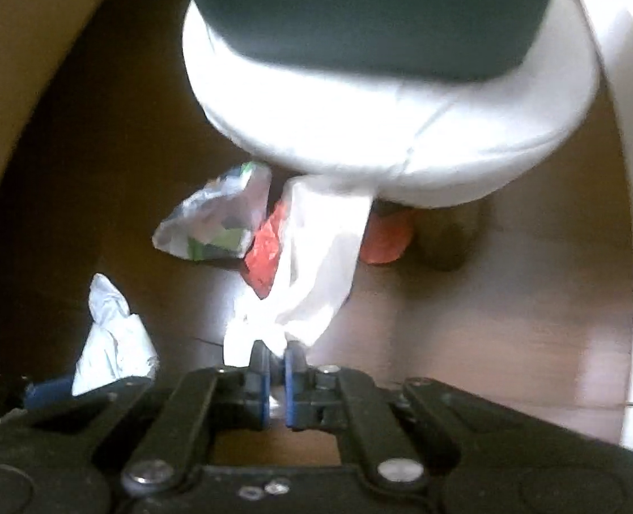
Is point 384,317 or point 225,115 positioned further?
point 384,317

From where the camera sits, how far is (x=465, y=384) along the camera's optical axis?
321mm

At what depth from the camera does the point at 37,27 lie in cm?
21.9

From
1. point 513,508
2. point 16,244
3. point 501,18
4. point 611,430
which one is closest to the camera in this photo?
point 513,508

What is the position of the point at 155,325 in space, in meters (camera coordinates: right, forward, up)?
(-0.144, 0.355, -0.063)

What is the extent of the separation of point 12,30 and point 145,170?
0.216 m

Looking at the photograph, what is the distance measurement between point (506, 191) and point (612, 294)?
14.4 cm

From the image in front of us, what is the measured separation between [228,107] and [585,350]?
344 millimetres

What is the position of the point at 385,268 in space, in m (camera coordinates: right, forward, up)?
(0.058, 0.353, -0.009)

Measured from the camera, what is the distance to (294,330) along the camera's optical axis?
0.463 feet

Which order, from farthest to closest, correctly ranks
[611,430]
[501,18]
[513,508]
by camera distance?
[611,430] → [501,18] → [513,508]

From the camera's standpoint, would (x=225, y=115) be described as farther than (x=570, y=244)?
No

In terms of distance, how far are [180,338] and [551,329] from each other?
1.067 ft

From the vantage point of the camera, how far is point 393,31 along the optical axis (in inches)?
5.81

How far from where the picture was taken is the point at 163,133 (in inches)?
16.10

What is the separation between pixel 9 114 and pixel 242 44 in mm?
179

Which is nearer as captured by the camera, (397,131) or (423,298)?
(397,131)

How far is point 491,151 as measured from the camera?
0.573ft

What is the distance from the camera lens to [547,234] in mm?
343

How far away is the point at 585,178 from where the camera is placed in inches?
13.78

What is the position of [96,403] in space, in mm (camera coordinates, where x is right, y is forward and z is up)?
(-45, 76, -31)

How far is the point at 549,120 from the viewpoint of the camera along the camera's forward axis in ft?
0.575

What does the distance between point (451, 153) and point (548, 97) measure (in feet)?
0.220
